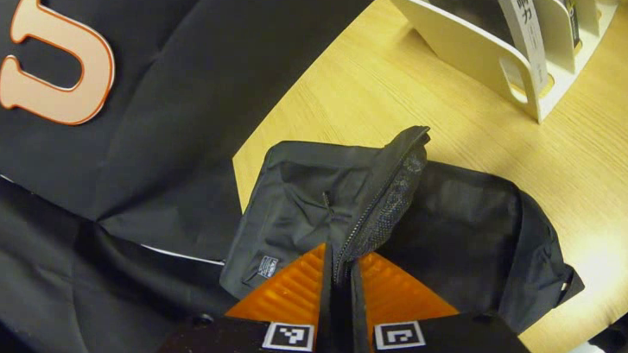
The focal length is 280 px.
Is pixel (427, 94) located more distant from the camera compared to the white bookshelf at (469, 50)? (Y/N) Y.
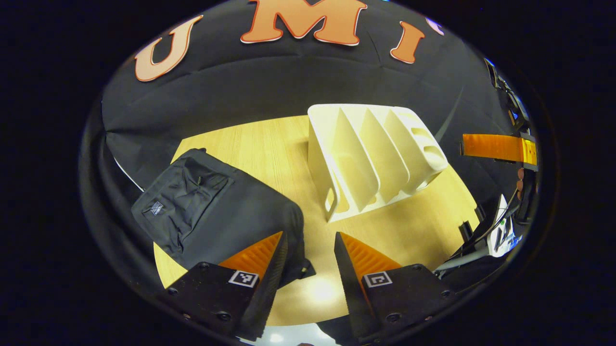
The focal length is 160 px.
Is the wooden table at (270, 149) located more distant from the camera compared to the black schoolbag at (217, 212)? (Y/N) Y.
